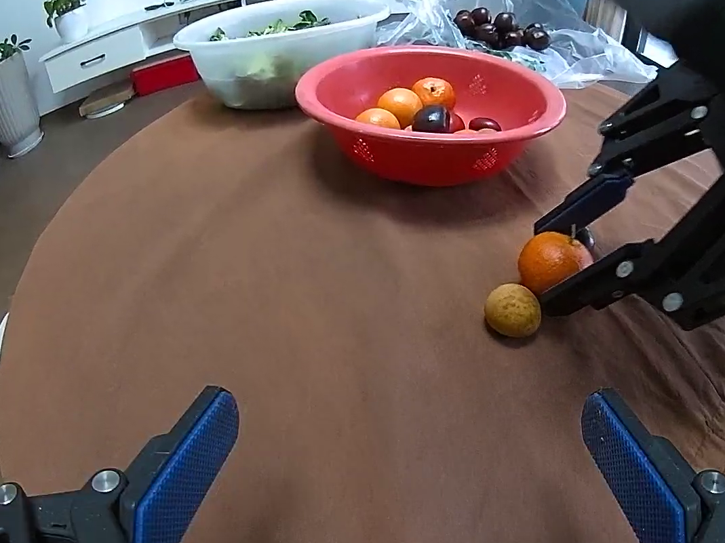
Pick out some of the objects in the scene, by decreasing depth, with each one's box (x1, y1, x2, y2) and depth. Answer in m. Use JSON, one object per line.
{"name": "red box", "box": [131, 55, 199, 96], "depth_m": 1.619}
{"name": "green leafy vegetable", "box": [247, 9, 330, 37], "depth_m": 0.455}
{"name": "yellow-brown round fruit", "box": [376, 87, 423, 127], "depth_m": 0.312}
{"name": "red plastic colander", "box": [296, 46, 566, 186], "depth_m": 0.309}

